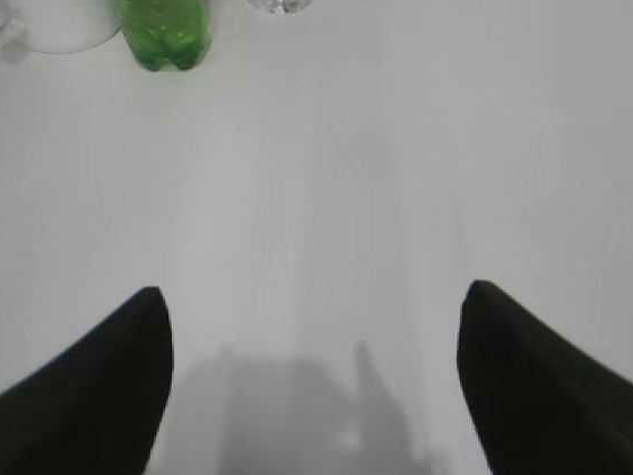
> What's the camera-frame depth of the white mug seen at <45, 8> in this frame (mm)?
Maybe 368 mm.
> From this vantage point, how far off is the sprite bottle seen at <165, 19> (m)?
0.36 m.
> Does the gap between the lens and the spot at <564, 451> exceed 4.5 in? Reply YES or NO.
NO
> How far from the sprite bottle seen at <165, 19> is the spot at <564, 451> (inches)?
Somewhere around 14 in.
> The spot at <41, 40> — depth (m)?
Looks like 0.39 m.
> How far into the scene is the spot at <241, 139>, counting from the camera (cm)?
Approximately 36 cm.
